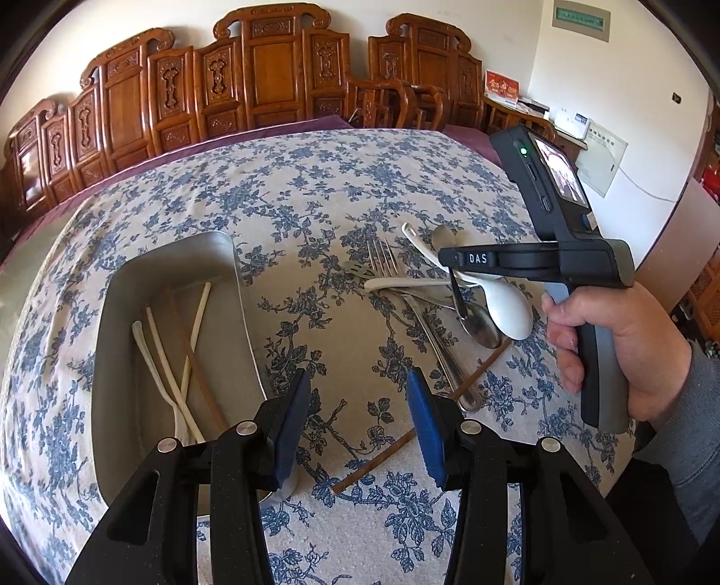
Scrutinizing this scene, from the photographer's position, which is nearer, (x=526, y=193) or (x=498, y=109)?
(x=526, y=193)

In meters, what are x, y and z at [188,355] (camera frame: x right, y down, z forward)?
(-0.137, 0.039, 0.188)

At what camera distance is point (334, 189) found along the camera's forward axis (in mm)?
366

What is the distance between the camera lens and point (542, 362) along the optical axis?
20.9cm

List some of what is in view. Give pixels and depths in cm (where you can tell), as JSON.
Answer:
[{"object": "flowered counter", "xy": [315, 203], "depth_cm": 33.4}, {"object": "dull brushed-metal tray", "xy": [171, 279], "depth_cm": 21.7}, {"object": "metal tray", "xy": [117, 360]}]

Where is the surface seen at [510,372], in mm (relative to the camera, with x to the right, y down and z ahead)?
(126, 55, 202)

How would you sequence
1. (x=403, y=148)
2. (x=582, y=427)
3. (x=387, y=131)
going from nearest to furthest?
(x=582, y=427) → (x=403, y=148) → (x=387, y=131)

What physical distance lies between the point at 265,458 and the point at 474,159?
2.197 ft

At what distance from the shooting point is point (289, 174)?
0.396 metres

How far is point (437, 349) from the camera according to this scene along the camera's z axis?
0.212 metres

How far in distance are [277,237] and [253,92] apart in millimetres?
1087

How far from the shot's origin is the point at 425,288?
0.253 meters

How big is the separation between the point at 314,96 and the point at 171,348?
124.9 cm

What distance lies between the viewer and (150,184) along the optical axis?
0.392m

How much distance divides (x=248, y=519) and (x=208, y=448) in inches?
1.38

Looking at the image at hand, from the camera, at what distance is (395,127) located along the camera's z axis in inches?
28.82

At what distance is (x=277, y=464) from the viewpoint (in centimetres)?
6.6

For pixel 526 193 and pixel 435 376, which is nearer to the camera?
pixel 526 193
